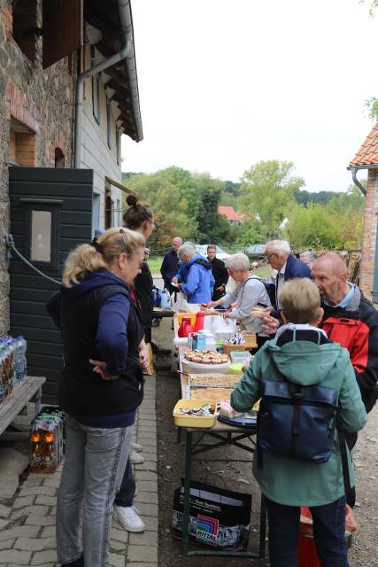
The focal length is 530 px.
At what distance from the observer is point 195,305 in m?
6.85

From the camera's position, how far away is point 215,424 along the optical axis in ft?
10.3

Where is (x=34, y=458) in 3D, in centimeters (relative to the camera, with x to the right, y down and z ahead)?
(-116, 132, 402)

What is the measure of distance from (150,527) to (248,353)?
158 centimetres

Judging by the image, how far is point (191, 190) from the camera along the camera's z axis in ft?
235

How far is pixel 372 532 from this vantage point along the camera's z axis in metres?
3.80

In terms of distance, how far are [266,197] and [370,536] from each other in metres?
74.3

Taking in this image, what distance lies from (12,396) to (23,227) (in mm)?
1827

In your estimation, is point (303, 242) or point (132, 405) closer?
point (132, 405)

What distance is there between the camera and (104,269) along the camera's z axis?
246 cm

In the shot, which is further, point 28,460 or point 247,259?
point 247,259

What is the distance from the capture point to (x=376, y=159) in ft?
50.5

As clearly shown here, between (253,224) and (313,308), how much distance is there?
239 feet

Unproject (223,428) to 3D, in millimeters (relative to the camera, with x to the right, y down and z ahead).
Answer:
(201, 842, 3090)

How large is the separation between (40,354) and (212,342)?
76.2 inches

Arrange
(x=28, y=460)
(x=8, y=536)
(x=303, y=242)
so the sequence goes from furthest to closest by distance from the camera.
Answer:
(x=303, y=242)
(x=28, y=460)
(x=8, y=536)

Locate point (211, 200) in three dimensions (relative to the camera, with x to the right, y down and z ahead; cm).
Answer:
(258, -964, 6184)

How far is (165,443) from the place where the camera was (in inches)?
203

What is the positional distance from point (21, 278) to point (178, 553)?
3.04 m

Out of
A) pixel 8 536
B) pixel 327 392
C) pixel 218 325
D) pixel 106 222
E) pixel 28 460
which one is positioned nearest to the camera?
pixel 327 392

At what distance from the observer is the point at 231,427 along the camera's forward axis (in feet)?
10.2

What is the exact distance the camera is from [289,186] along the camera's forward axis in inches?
3041
